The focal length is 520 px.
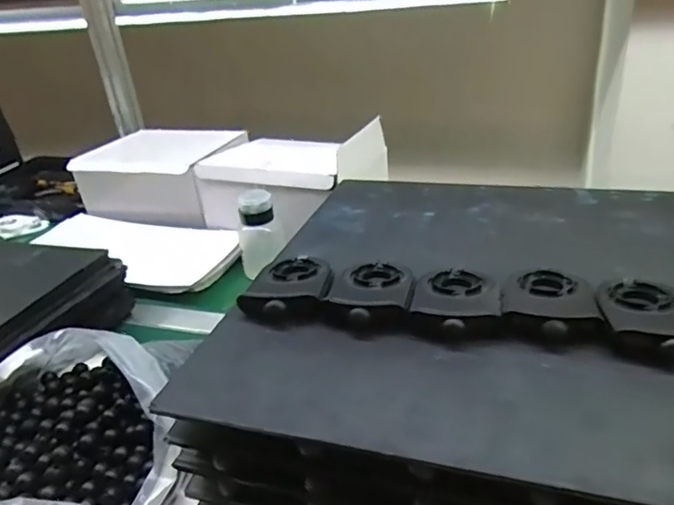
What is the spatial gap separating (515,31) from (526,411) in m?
1.53

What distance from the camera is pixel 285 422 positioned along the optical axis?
28.0cm

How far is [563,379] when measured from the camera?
27.9 cm

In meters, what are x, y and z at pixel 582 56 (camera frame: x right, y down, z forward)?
(0.726, -0.577, 1.504)

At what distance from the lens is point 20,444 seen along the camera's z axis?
465 mm

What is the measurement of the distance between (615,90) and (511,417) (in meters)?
1.06

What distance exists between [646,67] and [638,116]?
9.6cm

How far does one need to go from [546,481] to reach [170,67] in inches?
45.76

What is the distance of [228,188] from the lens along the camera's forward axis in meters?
0.82

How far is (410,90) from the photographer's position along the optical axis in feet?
5.34

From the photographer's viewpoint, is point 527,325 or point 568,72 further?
point 568,72

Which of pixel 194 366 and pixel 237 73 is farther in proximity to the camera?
pixel 237 73

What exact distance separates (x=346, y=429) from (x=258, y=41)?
1.27 m

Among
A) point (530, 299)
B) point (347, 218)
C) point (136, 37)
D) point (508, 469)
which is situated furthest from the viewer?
point (136, 37)

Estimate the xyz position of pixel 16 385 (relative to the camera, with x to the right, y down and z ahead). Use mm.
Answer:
(-313, 130, 522)

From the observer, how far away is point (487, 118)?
166.5 cm

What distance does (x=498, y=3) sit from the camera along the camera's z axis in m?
1.49

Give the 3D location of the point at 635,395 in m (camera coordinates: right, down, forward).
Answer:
(0.155, 0.075, 0.264)

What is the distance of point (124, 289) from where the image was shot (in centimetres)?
67.0

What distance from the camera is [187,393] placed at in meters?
0.31

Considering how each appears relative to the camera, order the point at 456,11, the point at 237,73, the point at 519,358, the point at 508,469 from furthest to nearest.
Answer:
the point at 456,11, the point at 237,73, the point at 519,358, the point at 508,469

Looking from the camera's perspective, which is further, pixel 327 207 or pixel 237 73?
pixel 237 73

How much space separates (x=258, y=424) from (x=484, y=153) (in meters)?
1.58
